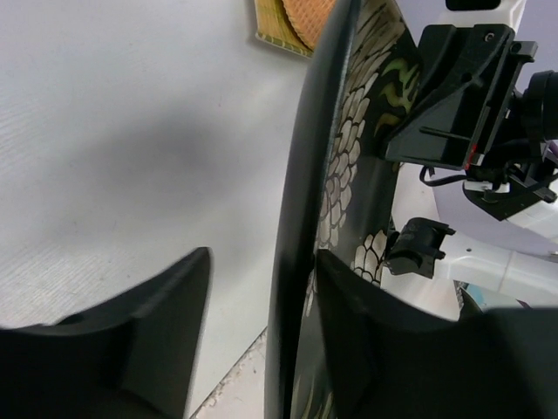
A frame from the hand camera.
Does the surface at [429, 326] appear closer to the camera than the surface at [215, 280] in this picture? True or false? true
How far does the camera sit from the surface at [472, 211] in m? 0.771
does the camera sit more than 1.6 metres from the surface at [413, 287]
True or false? false
how far away is the surface at [67, 202] from the camera in this shot
Give it in m. 0.300
How far would I have to move to get from the surface at [378, 106] to the surface at [67, 202] in a straight line in m? 0.270
